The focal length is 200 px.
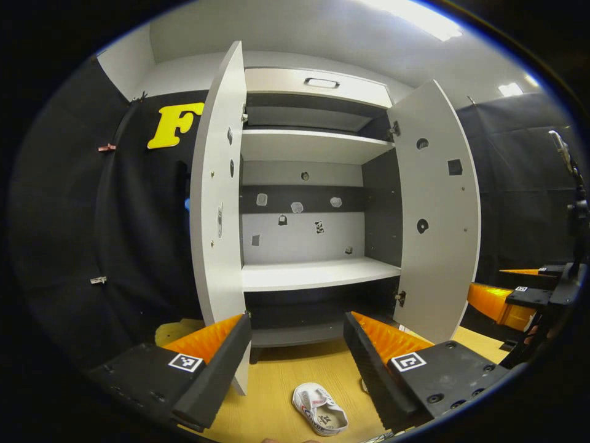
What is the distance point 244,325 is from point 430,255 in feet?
1.512

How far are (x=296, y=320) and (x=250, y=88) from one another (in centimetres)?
82.1

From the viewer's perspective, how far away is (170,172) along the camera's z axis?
73.5cm

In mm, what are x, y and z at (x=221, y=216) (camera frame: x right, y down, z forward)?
(-111, -8, 283)

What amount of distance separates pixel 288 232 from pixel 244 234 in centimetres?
16.8

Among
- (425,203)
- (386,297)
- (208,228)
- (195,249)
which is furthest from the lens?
(386,297)

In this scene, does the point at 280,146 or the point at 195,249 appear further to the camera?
the point at 280,146

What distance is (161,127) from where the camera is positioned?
71.0cm

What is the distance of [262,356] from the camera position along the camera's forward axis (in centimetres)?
48.4

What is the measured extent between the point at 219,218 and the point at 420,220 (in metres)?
0.470

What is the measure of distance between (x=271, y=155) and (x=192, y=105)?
2.037ft

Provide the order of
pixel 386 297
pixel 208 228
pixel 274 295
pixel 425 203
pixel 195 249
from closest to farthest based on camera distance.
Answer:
1. pixel 195 249
2. pixel 208 228
3. pixel 425 203
4. pixel 386 297
5. pixel 274 295

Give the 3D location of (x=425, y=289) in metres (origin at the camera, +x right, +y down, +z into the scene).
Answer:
(0.337, 0.199, 0.398)

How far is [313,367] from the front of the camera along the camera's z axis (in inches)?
16.73

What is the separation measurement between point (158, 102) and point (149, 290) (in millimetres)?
1122

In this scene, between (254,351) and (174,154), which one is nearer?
(254,351)

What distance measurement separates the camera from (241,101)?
37.9cm

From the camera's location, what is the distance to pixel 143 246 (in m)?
0.690

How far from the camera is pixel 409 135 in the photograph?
1.453 feet

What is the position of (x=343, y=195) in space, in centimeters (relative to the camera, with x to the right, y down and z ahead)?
(19.6, -12.1, 77.6)

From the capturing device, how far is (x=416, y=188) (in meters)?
0.451

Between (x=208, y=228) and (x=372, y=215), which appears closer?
(x=208, y=228)

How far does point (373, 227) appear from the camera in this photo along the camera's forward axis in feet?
2.303
